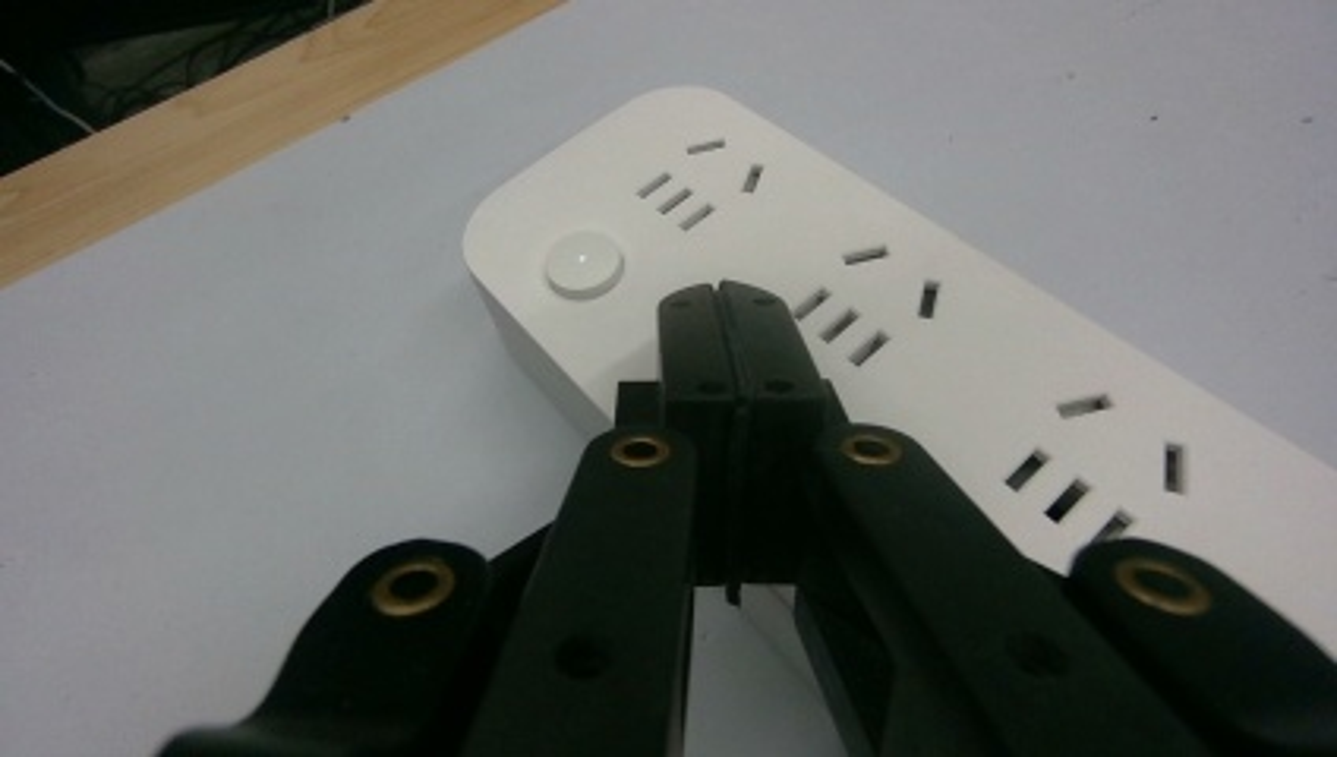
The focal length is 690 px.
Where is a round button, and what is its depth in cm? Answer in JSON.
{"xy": [581, 257], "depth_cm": 12.7}
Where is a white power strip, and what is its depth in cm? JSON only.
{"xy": [685, 197], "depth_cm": 13.6}
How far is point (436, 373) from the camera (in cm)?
16.1
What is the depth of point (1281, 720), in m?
0.048
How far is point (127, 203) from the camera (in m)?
0.239
